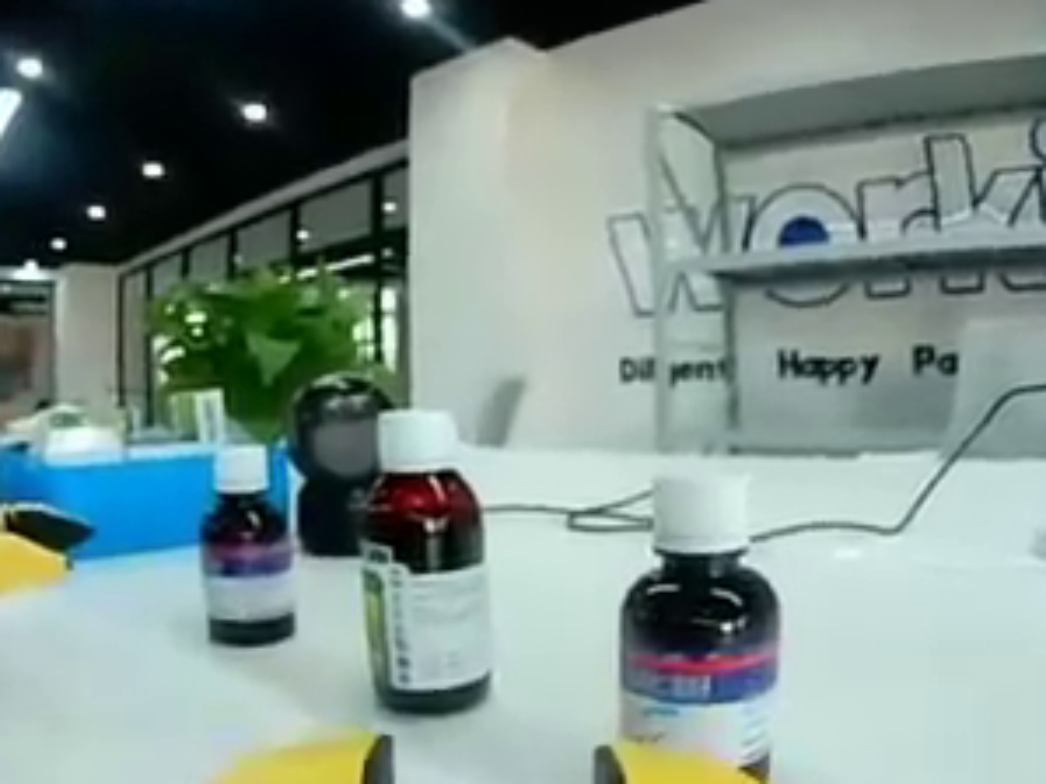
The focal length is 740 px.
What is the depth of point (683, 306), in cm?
287.1
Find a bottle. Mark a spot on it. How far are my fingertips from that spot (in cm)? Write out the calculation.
Where the fingertips would meet: at (581, 692), depth ≈ 12.8 cm
Bottle: at (425, 516), depth ≈ 26.4 cm
Forward = object depth − fingertip depth = 26.4 − 12.8 = 13.6 cm
Right of the fingertips ≈ -4.5 cm
Down from the fingertips ≈ -1.0 cm
Straight-line distance = √(forward² + right² + down²) = √(13.6² + (-4.5)² + (-1.0)²) = 14.4 cm
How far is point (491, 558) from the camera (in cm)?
52.9
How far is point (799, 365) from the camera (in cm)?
264.2
